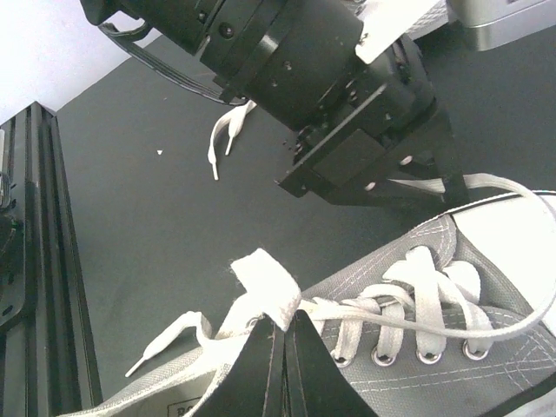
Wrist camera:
The distance between the lens and the spot at column 192, row 139 is 334 millimeters.
The estimated depth of the spot at column 425, row 395 from the camera is 125 millimeters.
In camera coordinates, the spot at column 337, row 221 has a depth of 225 millimeters.
In camera coordinates, the spot at column 501, row 118 has a depth of 219 millimeters.
The spot at column 87, row 224 appears at a camera distance of 327 millimeters.
Measured point to point, the spot at column 337, row 221 and the spot at column 425, row 395 are 118 millimeters apart.
